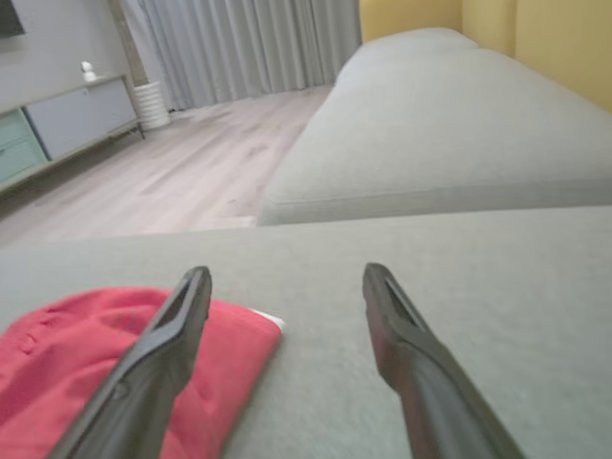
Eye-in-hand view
How much distance separates the camera from the spot at 473,201? Answer: ~49.0 cm.
Of the two, the spot at 20,226 and the spot at 421,19, which one is farther back? Answer: The spot at 421,19.
distance from camera to the spot at 563,318? Answer: ~21.7 cm.
depth from camera for the spot at 409,335 Answer: ~8.1 cm.
quick q: the spot at 286,319 under 31 cm from the cam? Answer: Yes.
Checking: how far is the spot at 540,96 from the spot at 473,201? Answer: ~33.1 cm.
Distance between the spot at 20,226 and the spot at 563,318 please Answer: ~215.2 cm.
Can you tell how far the spot at 540,96 is from the camera? Answer: ~67.8 cm.
